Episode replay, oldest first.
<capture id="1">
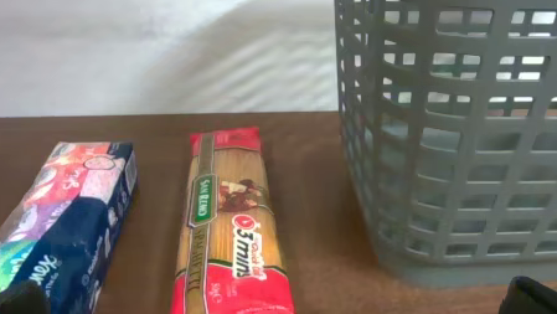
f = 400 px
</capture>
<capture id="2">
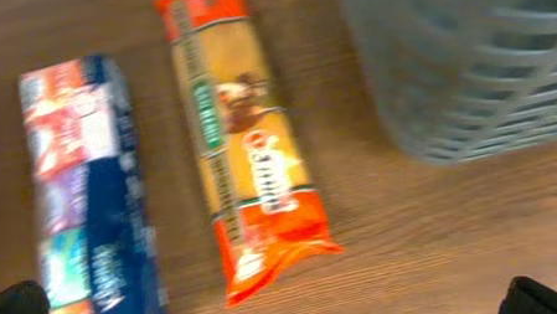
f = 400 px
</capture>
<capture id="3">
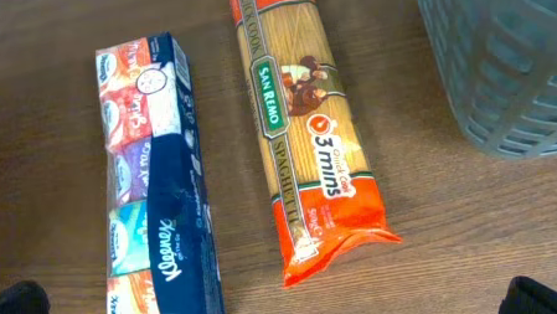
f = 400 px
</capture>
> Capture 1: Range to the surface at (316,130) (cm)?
57cm or so.
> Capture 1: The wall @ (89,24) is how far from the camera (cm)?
I'd estimate 56cm.
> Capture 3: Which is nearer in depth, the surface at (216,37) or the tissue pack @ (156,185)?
The tissue pack @ (156,185) is closer to the camera.
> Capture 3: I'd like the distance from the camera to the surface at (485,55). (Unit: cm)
19cm from the camera.
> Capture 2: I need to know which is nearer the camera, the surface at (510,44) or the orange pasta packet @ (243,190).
The surface at (510,44) is closest.
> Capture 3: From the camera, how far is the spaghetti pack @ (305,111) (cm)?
Its depth is about 33cm.
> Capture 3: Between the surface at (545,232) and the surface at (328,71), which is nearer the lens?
I'd say the surface at (545,232).
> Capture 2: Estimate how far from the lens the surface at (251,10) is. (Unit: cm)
43cm from the camera.
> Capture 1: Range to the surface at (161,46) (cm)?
Roughly 57cm from the viewpoint.
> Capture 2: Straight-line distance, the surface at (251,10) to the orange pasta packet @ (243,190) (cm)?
Around 21cm.
